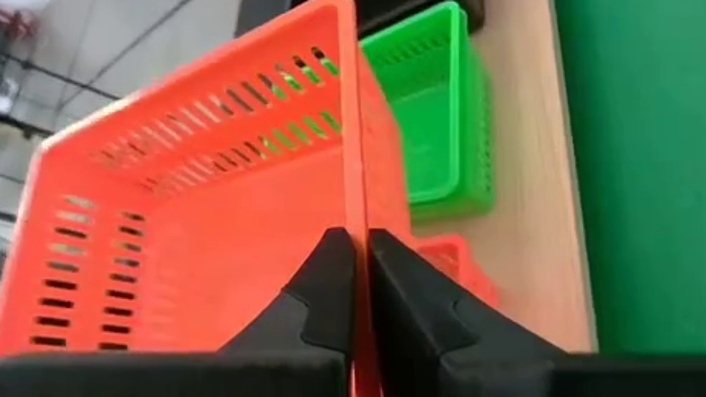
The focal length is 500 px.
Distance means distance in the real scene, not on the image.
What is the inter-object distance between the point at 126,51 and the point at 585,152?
3.87 m

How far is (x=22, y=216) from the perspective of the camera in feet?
0.62

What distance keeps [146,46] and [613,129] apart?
3.57 m

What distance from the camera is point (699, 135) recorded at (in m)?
0.27

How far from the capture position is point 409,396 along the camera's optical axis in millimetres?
75

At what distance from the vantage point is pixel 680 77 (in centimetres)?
28.2

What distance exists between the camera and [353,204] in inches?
4.25

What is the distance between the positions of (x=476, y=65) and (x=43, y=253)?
235 millimetres

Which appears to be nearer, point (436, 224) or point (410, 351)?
point (410, 351)

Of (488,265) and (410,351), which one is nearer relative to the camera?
(410,351)

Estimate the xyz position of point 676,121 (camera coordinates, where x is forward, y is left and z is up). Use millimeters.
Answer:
(278, -174, 42)

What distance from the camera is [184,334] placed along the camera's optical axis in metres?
0.20

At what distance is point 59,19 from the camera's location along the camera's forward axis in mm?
4618

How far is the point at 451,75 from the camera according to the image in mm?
252

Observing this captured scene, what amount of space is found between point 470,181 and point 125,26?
160.87 inches

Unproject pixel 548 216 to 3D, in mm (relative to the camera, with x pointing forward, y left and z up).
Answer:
(261, -99, -9)

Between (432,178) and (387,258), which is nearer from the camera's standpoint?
(387,258)
